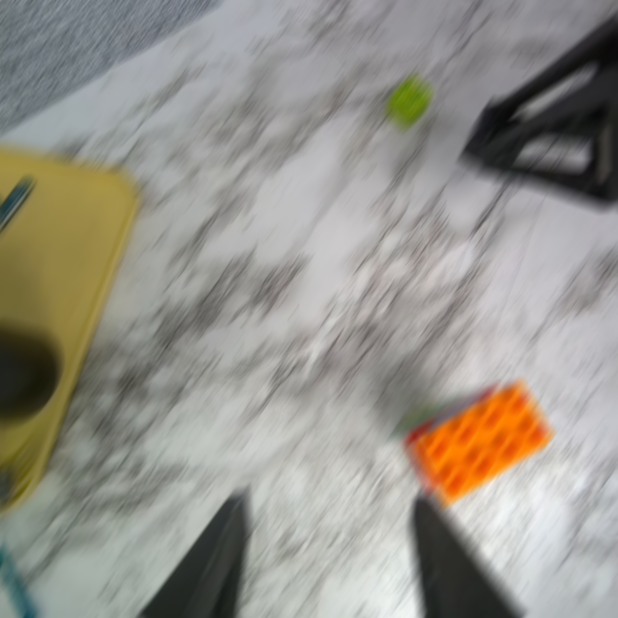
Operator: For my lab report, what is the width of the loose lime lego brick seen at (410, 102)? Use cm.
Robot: Maybe 3.7cm.
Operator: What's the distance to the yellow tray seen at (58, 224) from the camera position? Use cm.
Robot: About 33.0cm from the camera.
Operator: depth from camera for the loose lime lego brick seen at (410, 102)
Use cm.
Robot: Roughly 33.9cm from the viewpoint.
